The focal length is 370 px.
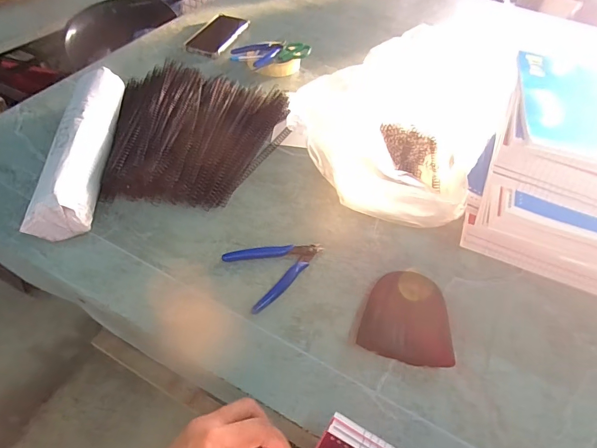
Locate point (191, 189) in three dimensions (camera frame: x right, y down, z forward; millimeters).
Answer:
(-144, -47, 499)

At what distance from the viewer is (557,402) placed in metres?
0.387

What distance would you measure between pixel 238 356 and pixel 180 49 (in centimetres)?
68.6

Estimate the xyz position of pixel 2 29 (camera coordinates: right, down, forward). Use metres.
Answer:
(-0.860, -0.565, 1.081)

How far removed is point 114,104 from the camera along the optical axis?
1.935 feet

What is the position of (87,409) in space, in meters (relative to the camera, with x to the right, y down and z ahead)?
(-0.636, 0.559, 1.119)

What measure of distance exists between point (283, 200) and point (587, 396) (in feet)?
1.367

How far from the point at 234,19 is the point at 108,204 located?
2.049ft

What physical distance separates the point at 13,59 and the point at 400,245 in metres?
1.413

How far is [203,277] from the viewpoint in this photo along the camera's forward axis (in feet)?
1.473

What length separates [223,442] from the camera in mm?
261

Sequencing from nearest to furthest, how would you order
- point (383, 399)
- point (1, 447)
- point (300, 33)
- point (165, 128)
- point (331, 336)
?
1. point (383, 399)
2. point (331, 336)
3. point (165, 128)
4. point (300, 33)
5. point (1, 447)

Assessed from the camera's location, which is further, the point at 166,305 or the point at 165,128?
the point at 165,128

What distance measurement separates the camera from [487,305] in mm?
450

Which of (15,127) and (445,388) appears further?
(15,127)

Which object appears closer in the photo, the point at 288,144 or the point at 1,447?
the point at 288,144

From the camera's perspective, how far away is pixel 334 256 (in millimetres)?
483

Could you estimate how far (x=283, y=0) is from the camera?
1.023 meters

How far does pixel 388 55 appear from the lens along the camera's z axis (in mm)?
608

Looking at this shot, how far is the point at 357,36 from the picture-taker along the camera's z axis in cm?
91.5

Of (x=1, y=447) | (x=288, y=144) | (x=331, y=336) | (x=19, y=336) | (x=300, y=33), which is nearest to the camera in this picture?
(x=331, y=336)

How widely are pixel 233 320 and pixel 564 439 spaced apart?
0.353 m

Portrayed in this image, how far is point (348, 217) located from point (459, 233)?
0.157 metres
